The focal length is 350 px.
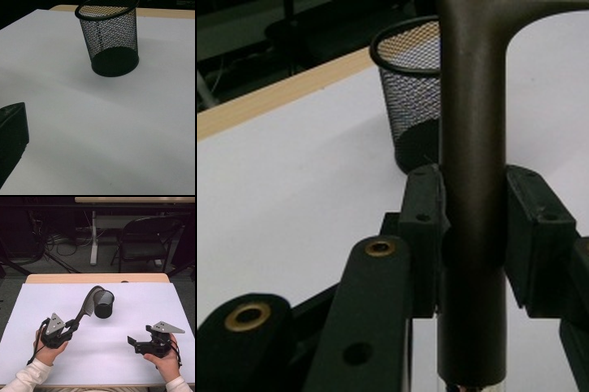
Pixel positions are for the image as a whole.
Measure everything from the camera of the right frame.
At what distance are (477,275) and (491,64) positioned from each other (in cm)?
5.1

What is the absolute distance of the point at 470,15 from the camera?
8.5 centimetres

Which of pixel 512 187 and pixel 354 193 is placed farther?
pixel 354 193

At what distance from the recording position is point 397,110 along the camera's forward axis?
24.9 centimetres

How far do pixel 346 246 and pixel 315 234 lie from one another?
2.7 cm

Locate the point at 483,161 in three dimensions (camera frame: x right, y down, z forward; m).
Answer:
(0.021, -0.008, 0.079)

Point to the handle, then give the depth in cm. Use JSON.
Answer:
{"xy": [473, 123], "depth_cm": 7.8}

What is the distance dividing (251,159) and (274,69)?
1.69 metres

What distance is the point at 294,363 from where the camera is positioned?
65 millimetres

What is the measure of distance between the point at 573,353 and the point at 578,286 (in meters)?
0.02

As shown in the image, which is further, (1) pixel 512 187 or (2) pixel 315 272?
(2) pixel 315 272

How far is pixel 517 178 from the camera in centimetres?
8.2

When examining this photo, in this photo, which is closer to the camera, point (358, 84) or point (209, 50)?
point (358, 84)

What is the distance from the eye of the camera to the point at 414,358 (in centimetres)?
19.2

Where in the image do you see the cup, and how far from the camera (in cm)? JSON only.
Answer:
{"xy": [414, 90], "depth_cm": 22.6}

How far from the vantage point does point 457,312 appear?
0.282ft

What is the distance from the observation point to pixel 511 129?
31.4cm

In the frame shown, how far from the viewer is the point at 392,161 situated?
0.31m

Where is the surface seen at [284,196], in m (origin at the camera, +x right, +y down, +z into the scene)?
(-0.085, 0.001, 0.297)
